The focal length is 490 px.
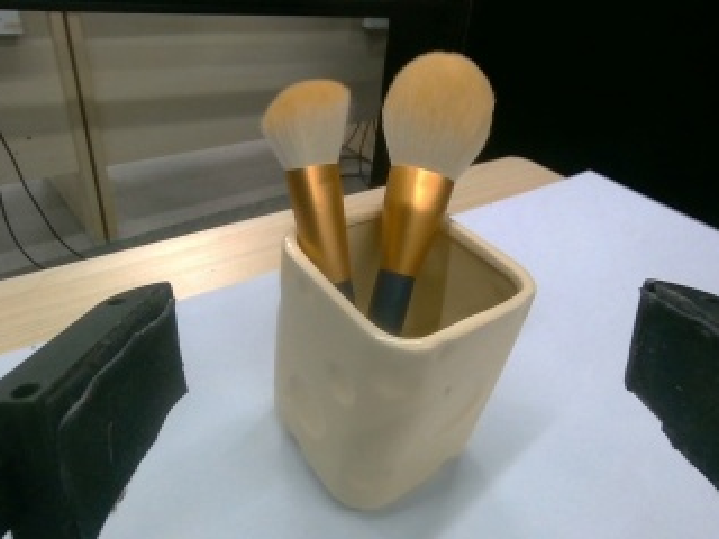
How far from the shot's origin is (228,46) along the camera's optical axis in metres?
1.340

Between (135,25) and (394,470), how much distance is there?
1.309m

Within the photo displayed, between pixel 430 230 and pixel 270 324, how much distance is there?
0.457 feet

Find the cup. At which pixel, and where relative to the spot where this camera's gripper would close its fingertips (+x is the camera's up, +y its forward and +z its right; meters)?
(394, 394), offset (-0.035, 0.051, 0.003)

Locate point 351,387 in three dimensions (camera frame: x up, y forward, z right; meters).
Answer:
(-0.042, 0.173, -0.003)

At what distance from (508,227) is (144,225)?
52.23 inches

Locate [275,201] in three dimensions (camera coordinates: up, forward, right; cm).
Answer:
(25.3, 180.1, -31.3)

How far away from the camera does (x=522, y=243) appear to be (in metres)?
0.435

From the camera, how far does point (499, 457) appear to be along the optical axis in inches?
9.92

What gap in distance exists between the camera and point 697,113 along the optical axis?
2.906ft

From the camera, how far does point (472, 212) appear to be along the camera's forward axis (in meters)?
0.470

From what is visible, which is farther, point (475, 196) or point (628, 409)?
point (475, 196)

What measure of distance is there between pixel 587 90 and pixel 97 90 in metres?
1.151

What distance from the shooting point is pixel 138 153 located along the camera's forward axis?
4.396 ft

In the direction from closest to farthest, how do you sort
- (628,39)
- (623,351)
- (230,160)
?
1. (623,351)
2. (628,39)
3. (230,160)

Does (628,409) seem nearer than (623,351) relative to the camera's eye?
Yes

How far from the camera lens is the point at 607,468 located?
0.839 ft

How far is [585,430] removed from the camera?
0.275 metres
